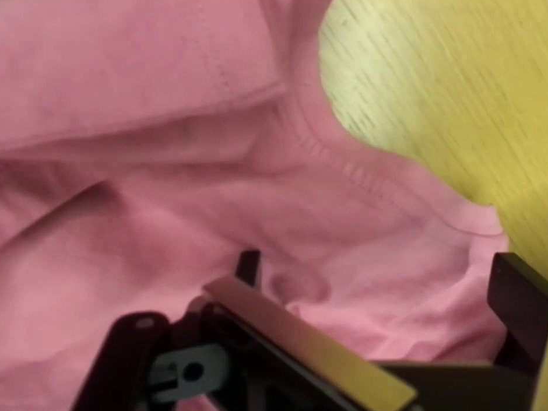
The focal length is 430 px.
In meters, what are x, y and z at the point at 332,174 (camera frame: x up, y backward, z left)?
(0.012, -0.161, -0.022)

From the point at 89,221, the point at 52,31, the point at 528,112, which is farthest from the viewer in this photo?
the point at 528,112

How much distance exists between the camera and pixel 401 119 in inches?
6.44

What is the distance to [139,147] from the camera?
145 millimetres

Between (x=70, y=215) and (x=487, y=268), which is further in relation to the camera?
(x=487, y=268)

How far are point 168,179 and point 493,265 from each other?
123 millimetres

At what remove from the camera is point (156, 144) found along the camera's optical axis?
14.5 cm

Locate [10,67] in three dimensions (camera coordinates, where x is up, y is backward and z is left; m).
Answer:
(0.041, -0.130, 0.077)

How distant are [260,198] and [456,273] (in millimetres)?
92

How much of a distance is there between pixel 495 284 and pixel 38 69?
168 millimetres

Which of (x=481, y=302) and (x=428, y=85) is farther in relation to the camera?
(x=481, y=302)

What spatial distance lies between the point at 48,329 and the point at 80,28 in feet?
0.331

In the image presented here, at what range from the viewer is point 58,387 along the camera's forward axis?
0.160 meters

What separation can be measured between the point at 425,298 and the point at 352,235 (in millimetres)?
45

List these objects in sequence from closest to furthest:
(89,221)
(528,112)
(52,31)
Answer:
(52,31) < (89,221) < (528,112)

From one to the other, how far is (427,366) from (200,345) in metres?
0.055

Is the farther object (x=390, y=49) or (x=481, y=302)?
(x=481, y=302)

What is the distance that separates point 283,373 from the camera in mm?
85

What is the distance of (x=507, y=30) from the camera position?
0.162m

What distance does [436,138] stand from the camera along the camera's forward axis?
0.555 feet

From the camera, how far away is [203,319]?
0.362ft

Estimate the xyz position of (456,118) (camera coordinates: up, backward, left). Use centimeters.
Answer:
(3.5, -16.8, -7.3)

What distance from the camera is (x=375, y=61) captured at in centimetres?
15.5
